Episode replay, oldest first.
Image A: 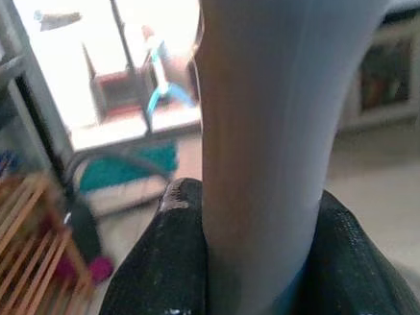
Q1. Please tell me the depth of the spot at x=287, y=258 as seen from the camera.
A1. About 2.5 in

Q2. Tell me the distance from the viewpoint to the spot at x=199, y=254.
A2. About 2.4 in

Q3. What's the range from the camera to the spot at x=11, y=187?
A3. About 36.6 in

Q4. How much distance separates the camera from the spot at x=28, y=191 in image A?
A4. About 36.1 in

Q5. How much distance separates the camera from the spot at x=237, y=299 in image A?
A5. About 2.7 in

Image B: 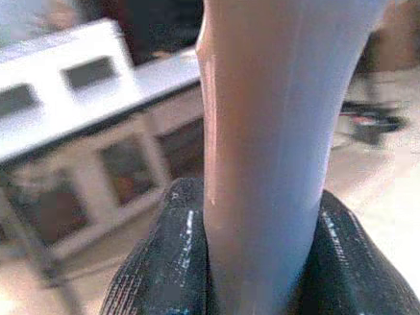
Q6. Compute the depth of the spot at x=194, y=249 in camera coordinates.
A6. About 2.4 in

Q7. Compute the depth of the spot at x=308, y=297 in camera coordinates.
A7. About 2.6 in

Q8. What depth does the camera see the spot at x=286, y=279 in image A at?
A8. About 2.6 in

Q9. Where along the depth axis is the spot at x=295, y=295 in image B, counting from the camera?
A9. About 2.7 in

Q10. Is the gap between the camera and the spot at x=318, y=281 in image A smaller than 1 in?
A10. No

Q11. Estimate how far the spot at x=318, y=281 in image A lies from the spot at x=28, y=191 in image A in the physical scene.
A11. About 38.0 in

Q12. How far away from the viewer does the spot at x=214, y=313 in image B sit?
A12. About 2.8 in

